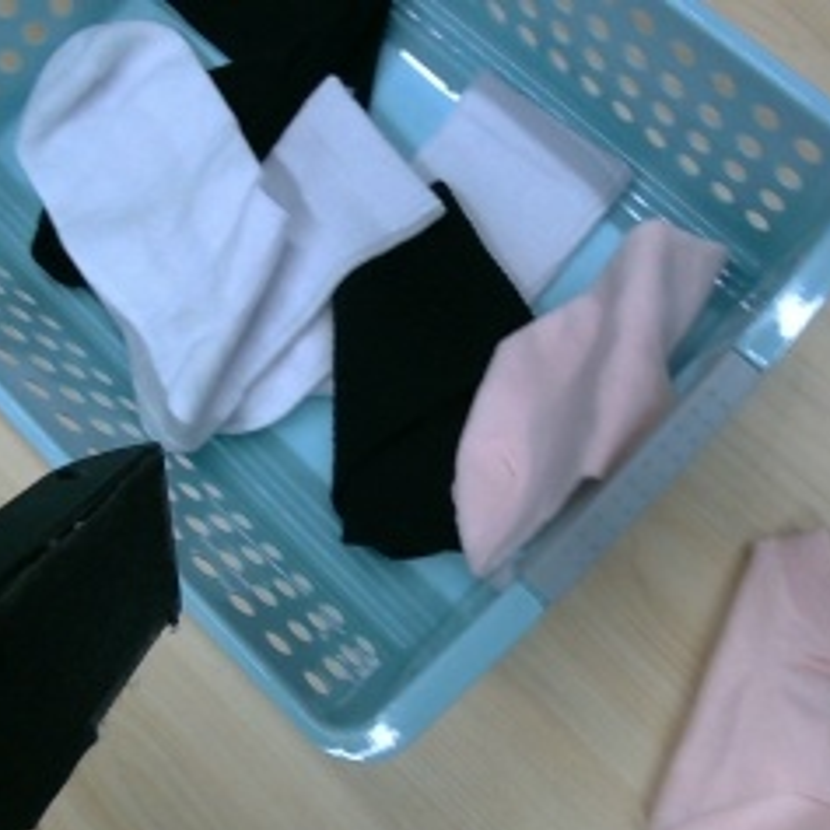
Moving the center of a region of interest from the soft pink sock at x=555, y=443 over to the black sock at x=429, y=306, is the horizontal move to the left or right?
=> left
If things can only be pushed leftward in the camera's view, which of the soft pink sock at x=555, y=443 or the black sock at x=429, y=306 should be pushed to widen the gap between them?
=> the black sock
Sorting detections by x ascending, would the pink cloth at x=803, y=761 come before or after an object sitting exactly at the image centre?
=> after
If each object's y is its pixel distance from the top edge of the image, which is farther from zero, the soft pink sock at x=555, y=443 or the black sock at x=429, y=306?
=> the soft pink sock
